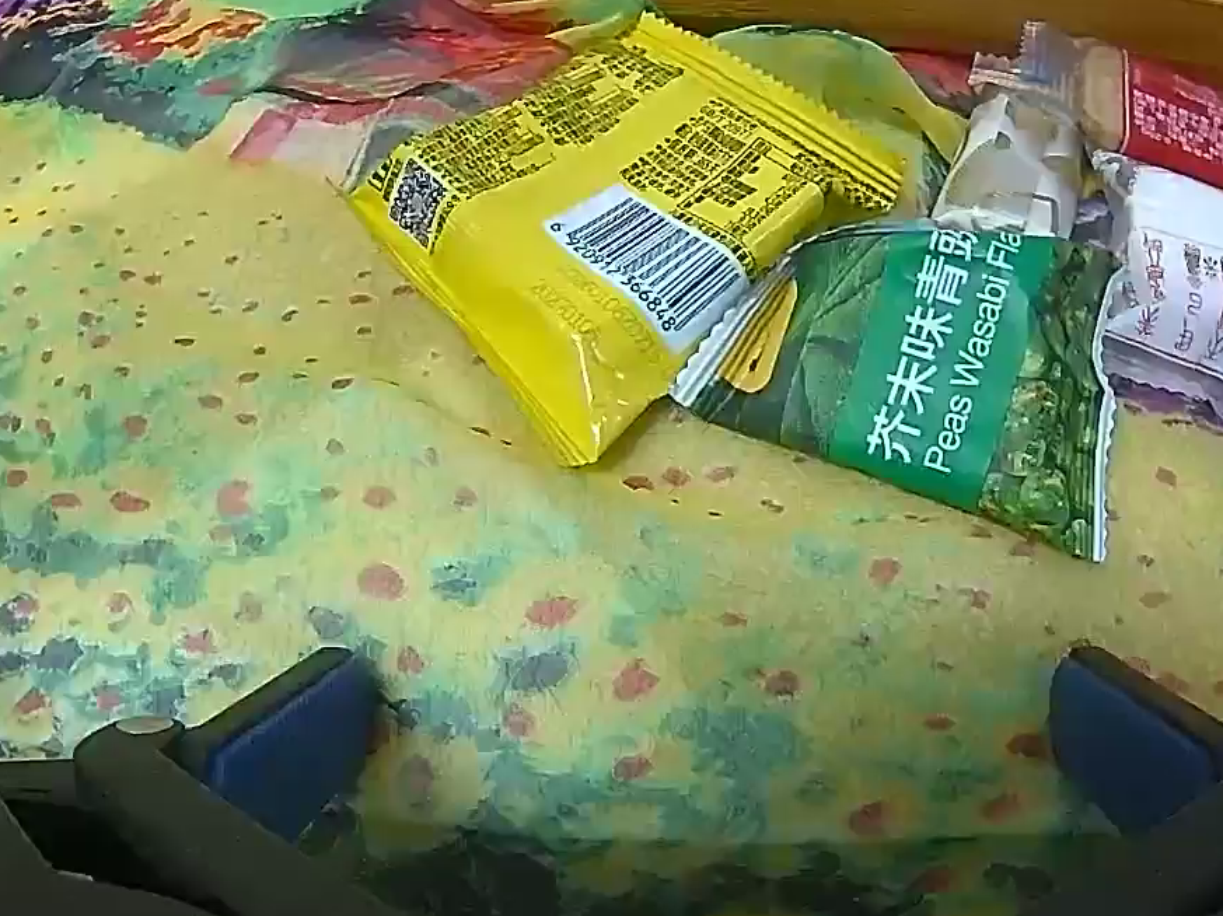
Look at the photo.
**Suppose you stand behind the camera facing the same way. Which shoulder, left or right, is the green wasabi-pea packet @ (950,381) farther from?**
left

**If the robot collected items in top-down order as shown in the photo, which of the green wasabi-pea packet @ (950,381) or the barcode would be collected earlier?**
the barcode

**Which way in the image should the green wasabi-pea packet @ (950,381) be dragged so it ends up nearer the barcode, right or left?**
left

